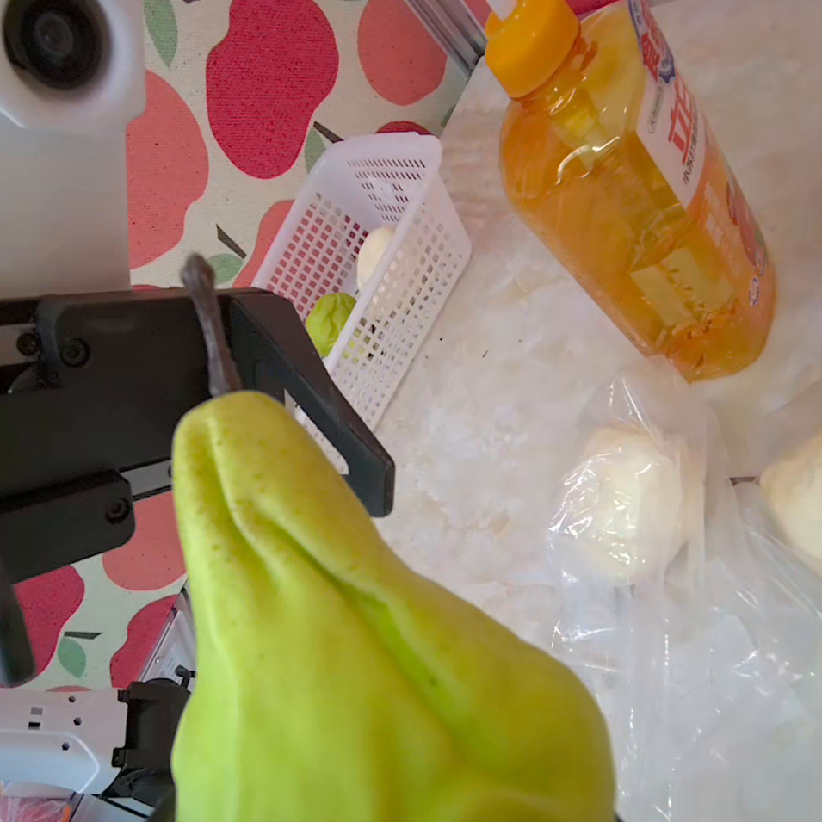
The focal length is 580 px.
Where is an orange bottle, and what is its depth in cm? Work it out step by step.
Position in the image: (633, 188)
Edge pixels: (531, 228), (715, 140)
Size in pixels = √((715 - 531)² + (228 - 140)²) = 204 px
Physical size ≈ 9.8 cm
Distance = focal length · physical size / size in pixels = 580 · 9.8 / 204 = 27.9 cm
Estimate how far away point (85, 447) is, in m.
0.144
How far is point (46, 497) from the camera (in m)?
0.137
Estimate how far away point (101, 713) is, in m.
0.456
